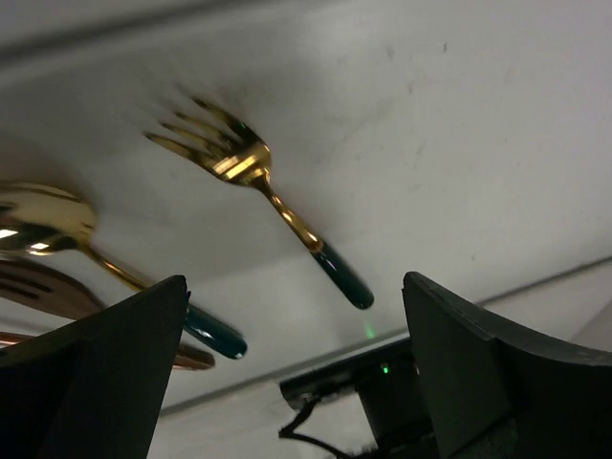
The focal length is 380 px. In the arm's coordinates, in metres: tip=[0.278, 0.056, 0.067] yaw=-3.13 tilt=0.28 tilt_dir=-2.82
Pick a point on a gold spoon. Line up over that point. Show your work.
Gold spoon: at (53, 226)
Where the gripper would land: (273, 213)
Offset right in the image ≈ -0.085 m
Offset up in the image ≈ 0.022 m (as if seen from straight overhead; perspective puts the point's pixel below the landing spot)
Image right, in the arm's axes = (cos(yaw), sin(yaw)) = (cos(-3.13), sin(-3.13)) = (-1.000, -0.012)
Image up, in the arm's axes = (-sin(yaw), cos(yaw)) = (0.012, -1.000)
Move = offset right × image right + offset up × image up = -0.085 × (-1.000, -0.012) + 0.022 × (0.012, -1.000) = (0.085, -0.021) m
New position = tip + move = (0.278, 0.056) + (0.085, -0.021) = (0.363, 0.035) m
Length of the move = √(0.085² + (-0.021)²) = 0.088 m
Lined up before the move (within 0.02 m)? 0.088 ≥ 0.02, so no
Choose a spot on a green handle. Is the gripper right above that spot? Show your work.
Green handle: at (343, 275)
Where the gripper would land: (273, 213)
Offset right in the image ≈ 0.038 m
Offset up in the image ≈ -0.062 m
Image right, in the arm's axes = (cos(yaw), sin(yaw)) = (cos(-3.13), sin(-3.13)) = (-1.000, -0.012)
Image up, in the arm's axes = (-sin(yaw), cos(yaw)) = (0.012, -1.000)
Move = offset right × image right + offset up × image up = 0.038 × (-1.000, -0.012) + (-0.062) × (0.012, -1.000) = (-0.039, 0.062) m
New position = tip + move = (0.278, 0.056) + (-0.039, 0.062) = (0.239, 0.118) m
Length of the move = √((-0.039)² + 0.062²) = 0.073 m
Lined up (within 0.02 m)? 0.073 ≥ 0.02, so no
